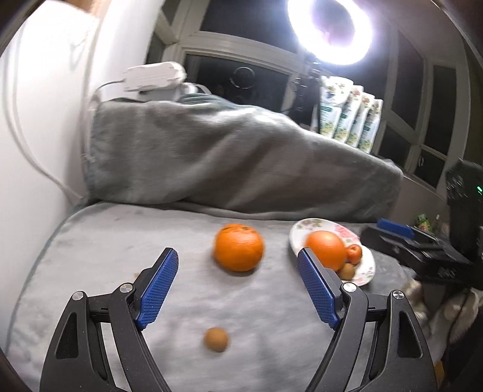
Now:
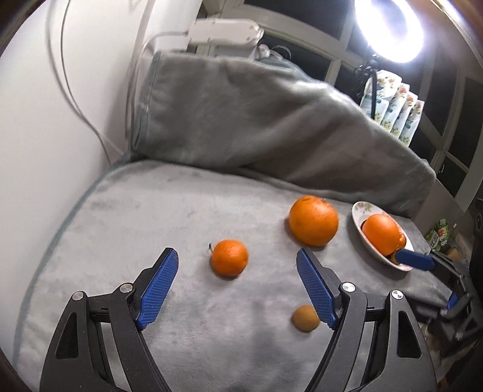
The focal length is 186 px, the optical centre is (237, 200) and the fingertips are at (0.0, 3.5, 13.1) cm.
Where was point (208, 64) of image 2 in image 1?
[138, 112]
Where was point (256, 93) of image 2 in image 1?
[179, 133]
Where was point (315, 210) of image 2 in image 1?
[231, 239]
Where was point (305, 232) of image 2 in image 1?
[226, 259]
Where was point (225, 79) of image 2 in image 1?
[152, 124]
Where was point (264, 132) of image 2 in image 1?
[191, 168]
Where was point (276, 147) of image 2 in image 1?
[204, 180]
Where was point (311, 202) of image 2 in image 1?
[229, 231]
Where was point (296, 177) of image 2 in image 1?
[235, 204]
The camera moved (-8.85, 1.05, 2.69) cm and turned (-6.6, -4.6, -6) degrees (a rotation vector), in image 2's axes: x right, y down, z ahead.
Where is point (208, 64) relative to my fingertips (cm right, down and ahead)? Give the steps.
Match in image 1: (138, 112)
Lens distortion: too large to triangulate
Depth by eye ≈ 22.8 cm
Right of the camera ≈ -4.5 cm
Down from the camera ≈ -20.9 cm
From the fingertips = (right, down, depth) − fingertips = (-4.5, -20.9, 22.8) − (0.0, 3.5, 13.1) = (-4.5, -24.4, 9.7) cm
Would the fingertips close on that exact spot? no
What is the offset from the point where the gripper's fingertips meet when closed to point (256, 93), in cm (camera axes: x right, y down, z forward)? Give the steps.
Match in image 1: (179, 133)
Lens distortion: too large to triangulate
Depth by eye ≈ 24.6 cm
Right of the camera ≈ 2.8 cm
Down from the camera ≈ -16.0 cm
From the fingertips = (right, down, depth) − fingertips = (2.8, -16.0, 24.6) − (0.0, 3.5, 13.1) = (2.8, -19.5, 11.5) cm
Would the fingertips close on that exact spot? no
